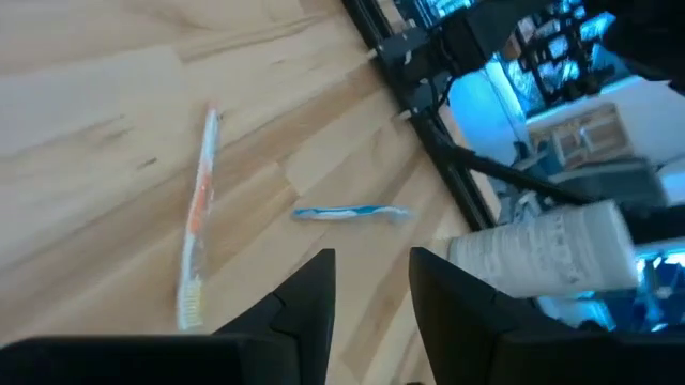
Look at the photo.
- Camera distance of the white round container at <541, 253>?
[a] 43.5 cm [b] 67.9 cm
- a
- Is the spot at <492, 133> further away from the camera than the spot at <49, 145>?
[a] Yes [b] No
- a
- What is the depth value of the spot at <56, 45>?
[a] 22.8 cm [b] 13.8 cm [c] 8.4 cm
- a
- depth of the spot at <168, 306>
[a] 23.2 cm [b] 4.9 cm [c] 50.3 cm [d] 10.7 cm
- a
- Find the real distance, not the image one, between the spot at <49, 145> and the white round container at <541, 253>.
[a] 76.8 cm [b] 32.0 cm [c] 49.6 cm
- c
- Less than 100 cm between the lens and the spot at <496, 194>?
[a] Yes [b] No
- a
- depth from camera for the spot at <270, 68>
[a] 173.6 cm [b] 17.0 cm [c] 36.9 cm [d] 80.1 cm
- c
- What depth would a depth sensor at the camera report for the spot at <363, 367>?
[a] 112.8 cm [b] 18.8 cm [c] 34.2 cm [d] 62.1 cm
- c
